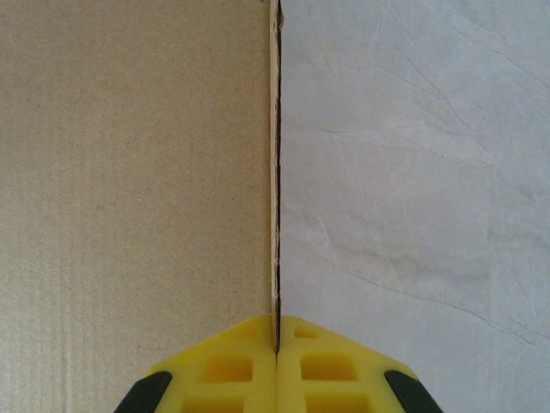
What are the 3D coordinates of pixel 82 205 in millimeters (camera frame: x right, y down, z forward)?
(-81, -1, 143)

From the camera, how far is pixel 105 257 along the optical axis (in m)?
0.144

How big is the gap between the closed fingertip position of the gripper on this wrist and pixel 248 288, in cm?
6.4

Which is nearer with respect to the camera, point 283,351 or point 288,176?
point 283,351

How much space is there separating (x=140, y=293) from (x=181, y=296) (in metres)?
0.018

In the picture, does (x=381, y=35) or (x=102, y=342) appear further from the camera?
(x=381, y=35)

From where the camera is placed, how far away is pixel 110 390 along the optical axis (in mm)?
142

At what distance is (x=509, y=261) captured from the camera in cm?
18.4

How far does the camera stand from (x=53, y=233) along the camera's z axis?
5.53 inches

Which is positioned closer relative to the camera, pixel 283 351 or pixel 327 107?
pixel 283 351

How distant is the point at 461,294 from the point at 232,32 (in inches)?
6.94

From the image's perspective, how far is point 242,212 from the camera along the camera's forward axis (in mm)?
156

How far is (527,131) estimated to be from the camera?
191 millimetres

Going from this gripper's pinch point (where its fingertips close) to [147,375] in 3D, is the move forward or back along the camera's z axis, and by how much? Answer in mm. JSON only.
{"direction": "back", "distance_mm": 29}

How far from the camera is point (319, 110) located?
6.56 inches

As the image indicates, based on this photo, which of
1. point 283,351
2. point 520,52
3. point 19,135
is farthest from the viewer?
point 520,52

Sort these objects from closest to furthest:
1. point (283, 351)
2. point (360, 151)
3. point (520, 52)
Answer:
point (283, 351) → point (360, 151) → point (520, 52)

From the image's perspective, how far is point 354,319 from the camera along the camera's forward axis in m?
0.165

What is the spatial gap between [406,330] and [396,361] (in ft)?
0.382

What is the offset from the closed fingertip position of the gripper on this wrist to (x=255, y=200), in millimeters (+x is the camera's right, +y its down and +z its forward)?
(-9, -38, 65)

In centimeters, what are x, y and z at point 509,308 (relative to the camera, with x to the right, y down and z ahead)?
(13.0, 5.5, 18.3)

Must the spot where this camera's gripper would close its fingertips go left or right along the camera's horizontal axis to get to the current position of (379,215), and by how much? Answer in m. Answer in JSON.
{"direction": "right", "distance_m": 0.053}

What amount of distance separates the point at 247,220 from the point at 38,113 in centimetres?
10.0

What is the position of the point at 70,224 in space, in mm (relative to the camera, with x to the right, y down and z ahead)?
(-85, 7, 142)

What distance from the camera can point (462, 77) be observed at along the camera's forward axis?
0.184 metres

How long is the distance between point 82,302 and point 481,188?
0.674 ft

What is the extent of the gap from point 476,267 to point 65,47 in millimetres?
226
